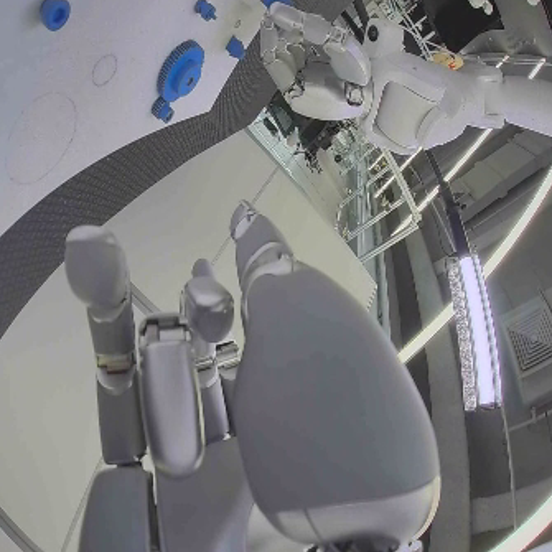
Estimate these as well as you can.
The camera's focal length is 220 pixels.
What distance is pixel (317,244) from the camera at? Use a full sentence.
In camera coordinates, pixel (317,244) has a depth of 1.57 meters.
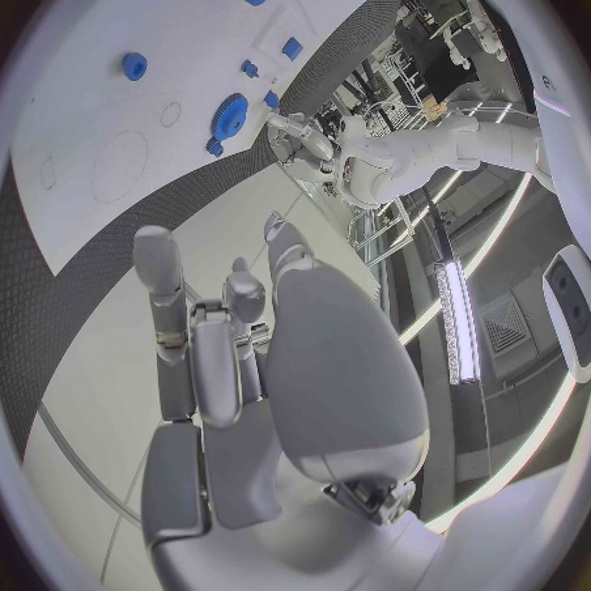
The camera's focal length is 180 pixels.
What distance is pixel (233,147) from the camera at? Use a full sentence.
In camera coordinates, pixel (233,147) has a depth of 0.29 meters.
